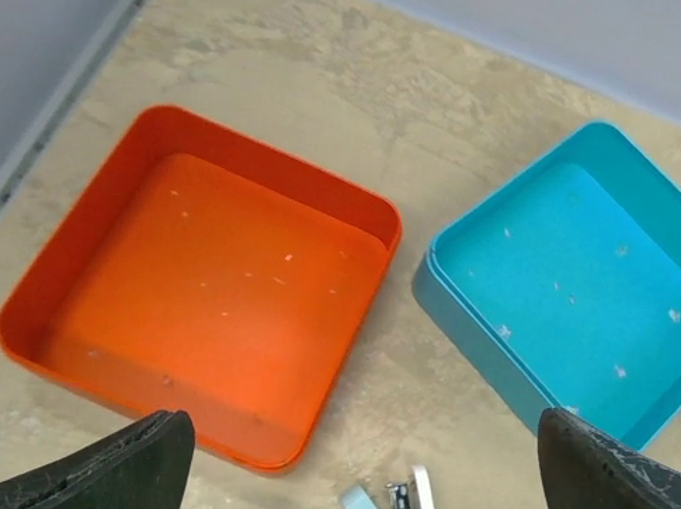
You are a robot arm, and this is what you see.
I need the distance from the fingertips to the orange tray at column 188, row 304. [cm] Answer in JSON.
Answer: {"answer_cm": 28.7}
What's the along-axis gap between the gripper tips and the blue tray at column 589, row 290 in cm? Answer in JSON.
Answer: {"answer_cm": 24.0}
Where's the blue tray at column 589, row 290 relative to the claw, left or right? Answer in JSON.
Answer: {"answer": "right"}
